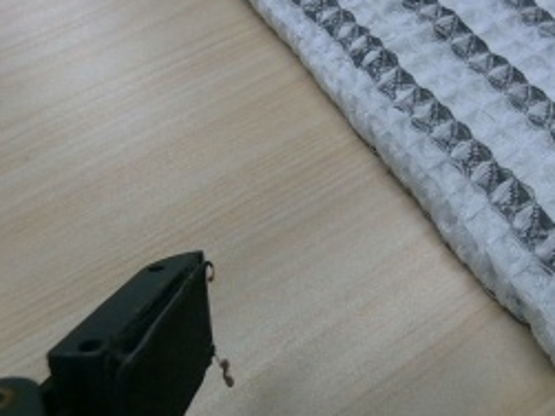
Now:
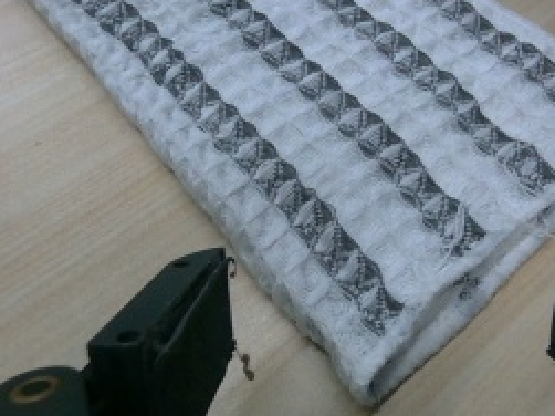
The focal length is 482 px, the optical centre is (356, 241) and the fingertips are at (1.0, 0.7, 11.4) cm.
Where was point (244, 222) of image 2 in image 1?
[447, 194]
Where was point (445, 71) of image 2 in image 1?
out of view
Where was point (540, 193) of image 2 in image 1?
out of view
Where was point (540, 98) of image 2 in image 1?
out of view
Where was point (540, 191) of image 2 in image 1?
out of view
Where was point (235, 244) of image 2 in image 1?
[435, 214]
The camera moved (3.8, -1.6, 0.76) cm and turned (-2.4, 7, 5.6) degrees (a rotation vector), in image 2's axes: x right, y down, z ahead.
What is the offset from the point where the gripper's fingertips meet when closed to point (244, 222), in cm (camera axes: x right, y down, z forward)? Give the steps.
Match in image 1: (447, 194)
Lens distortion: small
Without the rotation = (447, 194) rotated by (2.4, -7, -5.6) degrees = (382, 169)
Parallax in x = 382 - 244 = 138 px
Pixels from centre = 382 - 356 = 26 px
Depth = (focal length · move right - pixels from centre · move ahead) / parallax = (482 · 3.8 - 26 · 0.76) / 138 = (1831.6 - 19.76) / 138 = 1811.84 / 138 = 13.1 cm
Right of the camera = (x - centre x) · depth / focal length = (244 - 356) · 13.1 / 482 = -3.0 cm
Down from the camera = (y - centre y) · depth / focal length = (222 - 241) · 13.1 / 482 = -0.5 cm
Offset = (right, down, depth) - fingertips = (-3.0, -0.5, 13.1) - (1.0, 0.7, 11.4) = (-4.0, -1.2, 1.7) cm
Between the fingers? no
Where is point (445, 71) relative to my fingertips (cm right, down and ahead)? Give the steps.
Match in image 1: out of view, so can't triangulate
Depth ≈ 17.2 cm
Right of the camera = (x - centre x) · depth / focal length = (445 - 356) · 17.2 / 482 = 3.2 cm
Down from the camera = (y - centre y) · depth / focal length = (71 - 241) · 17.2 / 482 = -6.1 cm
Offset = (right, down, depth) - fingertips = (3.2, -6.1, 17.2) - (1.0, 0.7, 11.4) = (2.2, -6.8, 5.8) cm
Between the fingers? no
